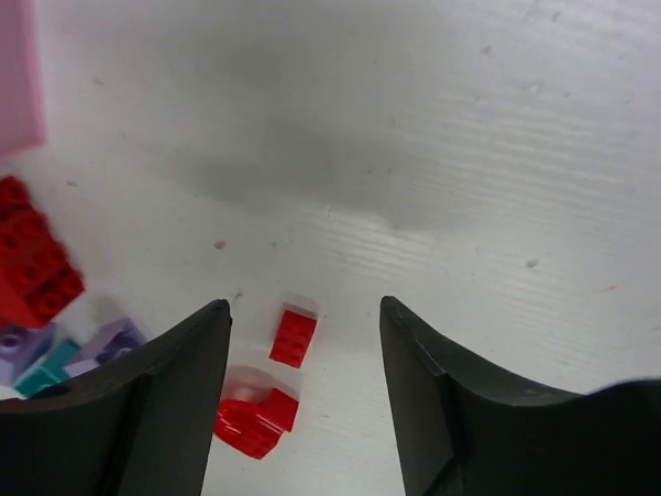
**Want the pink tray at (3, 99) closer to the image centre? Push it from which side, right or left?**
Left.

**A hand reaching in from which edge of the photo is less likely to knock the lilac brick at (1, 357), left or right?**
Right.

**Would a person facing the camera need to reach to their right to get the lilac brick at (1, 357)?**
Yes.

